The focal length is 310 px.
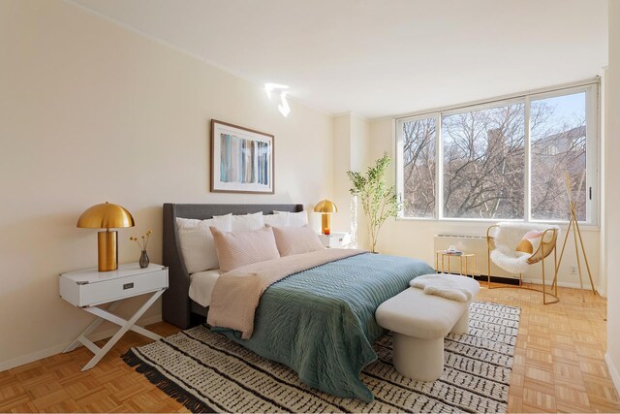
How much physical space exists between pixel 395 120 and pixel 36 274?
5.28 meters

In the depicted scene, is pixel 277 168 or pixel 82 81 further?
pixel 277 168

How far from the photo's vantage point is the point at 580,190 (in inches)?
162

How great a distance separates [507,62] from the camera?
351 centimetres

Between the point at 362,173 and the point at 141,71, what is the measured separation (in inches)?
149

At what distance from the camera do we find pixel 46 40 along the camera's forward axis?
2.33 metres

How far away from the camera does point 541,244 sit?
145 inches

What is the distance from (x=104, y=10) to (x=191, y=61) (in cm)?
86

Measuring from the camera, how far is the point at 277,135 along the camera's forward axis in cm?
435

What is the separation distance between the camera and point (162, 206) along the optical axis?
3.05 metres

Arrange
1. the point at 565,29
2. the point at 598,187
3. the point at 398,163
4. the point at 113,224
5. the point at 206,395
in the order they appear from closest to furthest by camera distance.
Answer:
1. the point at 206,395
2. the point at 113,224
3. the point at 565,29
4. the point at 598,187
5. the point at 398,163

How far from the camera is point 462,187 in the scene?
5.05 m

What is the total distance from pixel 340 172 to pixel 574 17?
11.0 ft

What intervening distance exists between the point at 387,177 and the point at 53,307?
488cm

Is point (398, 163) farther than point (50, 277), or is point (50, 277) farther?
point (398, 163)

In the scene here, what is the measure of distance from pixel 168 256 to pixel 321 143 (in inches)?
122

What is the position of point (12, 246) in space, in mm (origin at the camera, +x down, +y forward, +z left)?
(276, 2182, 2069)

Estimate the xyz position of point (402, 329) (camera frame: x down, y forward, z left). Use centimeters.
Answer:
(75, 192, -57)

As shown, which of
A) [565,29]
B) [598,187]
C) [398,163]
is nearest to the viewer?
[565,29]

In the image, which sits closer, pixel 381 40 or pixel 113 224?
pixel 113 224

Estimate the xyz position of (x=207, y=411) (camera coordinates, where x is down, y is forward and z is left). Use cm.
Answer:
(113, 174, 57)

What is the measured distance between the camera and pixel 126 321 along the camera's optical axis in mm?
2381

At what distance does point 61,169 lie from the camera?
94.4 inches
